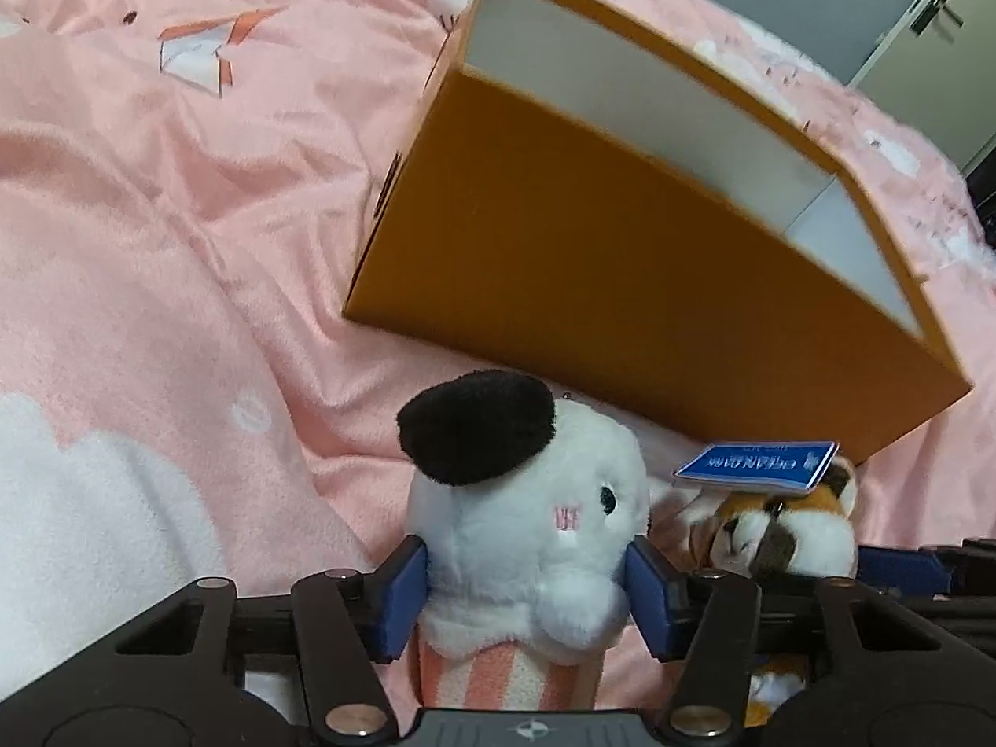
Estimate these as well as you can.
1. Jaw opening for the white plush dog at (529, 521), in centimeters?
6.0 cm.
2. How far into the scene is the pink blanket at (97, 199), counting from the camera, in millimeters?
133 mm.
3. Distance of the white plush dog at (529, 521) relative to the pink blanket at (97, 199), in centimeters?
15.6 cm.
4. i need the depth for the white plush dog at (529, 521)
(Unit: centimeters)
12.7 cm.
